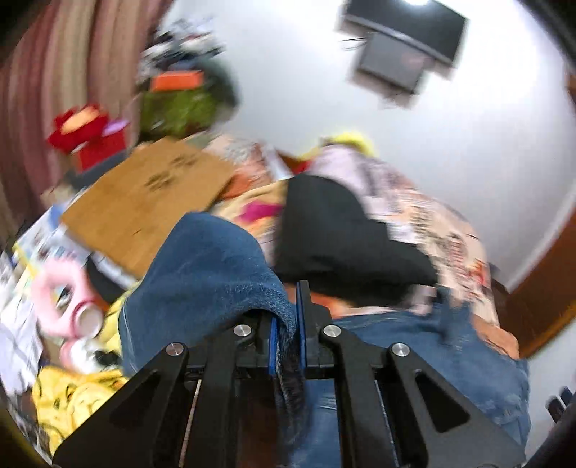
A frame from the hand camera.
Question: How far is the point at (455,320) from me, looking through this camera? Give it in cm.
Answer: around 25.9 centimeters

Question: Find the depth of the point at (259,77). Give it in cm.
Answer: around 122.5 centimeters

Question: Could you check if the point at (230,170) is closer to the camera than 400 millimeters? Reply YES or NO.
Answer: NO

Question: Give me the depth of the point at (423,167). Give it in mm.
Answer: around 1233 millimeters

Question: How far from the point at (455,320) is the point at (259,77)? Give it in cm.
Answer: around 160.4 centimeters

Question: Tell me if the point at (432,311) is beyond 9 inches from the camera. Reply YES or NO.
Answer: YES

